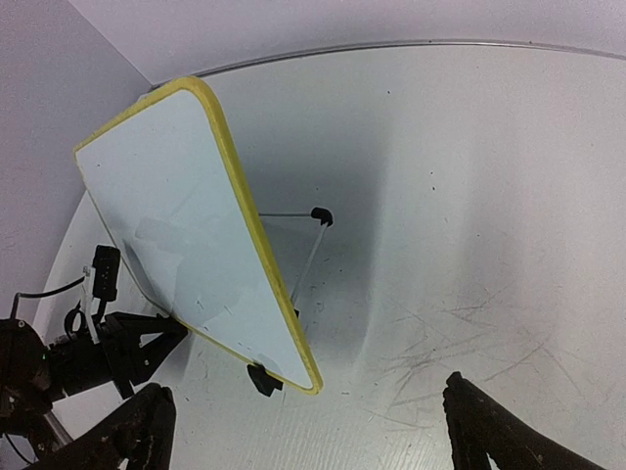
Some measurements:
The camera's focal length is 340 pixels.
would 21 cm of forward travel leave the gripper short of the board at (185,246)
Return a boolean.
false
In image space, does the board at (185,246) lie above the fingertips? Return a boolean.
true
